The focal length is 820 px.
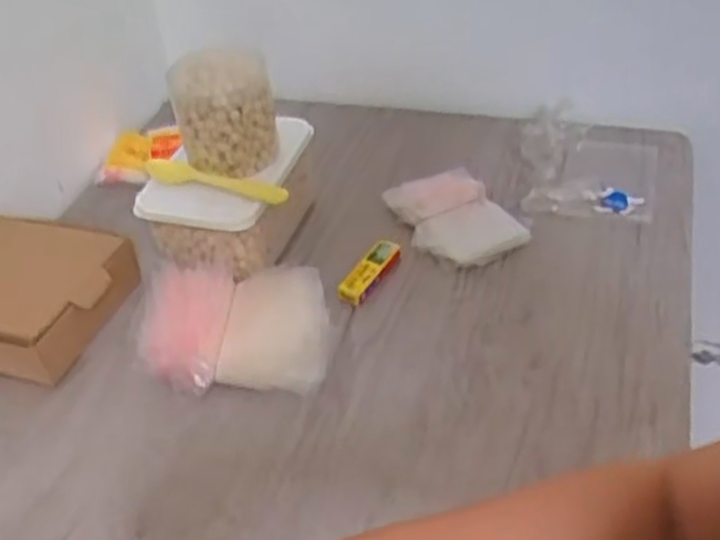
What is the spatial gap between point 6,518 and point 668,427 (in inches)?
22.01

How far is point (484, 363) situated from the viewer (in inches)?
31.14

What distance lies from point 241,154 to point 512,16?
0.349m

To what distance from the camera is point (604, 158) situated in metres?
1.019

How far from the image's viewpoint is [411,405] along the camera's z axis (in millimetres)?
748

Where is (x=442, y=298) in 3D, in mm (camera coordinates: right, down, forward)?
(86, 29, 850)

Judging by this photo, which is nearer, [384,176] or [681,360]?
[681,360]

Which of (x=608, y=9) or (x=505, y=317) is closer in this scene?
(x=505, y=317)

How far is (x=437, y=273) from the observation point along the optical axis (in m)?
0.870

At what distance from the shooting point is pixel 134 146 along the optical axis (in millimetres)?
1057

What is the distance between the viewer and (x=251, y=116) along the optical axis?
82.8 cm

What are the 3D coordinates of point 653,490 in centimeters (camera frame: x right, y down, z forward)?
(14.9, 11.2, 41.6)

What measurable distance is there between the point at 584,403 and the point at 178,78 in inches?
19.75

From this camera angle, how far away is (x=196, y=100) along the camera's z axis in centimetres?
80.9

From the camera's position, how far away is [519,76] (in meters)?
1.034

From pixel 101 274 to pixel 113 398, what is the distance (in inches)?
4.94

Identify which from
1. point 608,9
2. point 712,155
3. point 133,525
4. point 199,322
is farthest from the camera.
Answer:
point 712,155

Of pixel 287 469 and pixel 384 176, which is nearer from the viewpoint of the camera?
pixel 287 469

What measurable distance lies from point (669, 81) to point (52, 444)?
83.5 cm

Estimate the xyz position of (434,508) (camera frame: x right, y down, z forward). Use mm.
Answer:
(60, 194, 670)

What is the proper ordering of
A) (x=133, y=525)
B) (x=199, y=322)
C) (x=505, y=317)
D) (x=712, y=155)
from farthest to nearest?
(x=712, y=155) > (x=505, y=317) > (x=199, y=322) > (x=133, y=525)

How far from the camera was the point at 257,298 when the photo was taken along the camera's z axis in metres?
0.792

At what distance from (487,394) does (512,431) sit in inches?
1.88
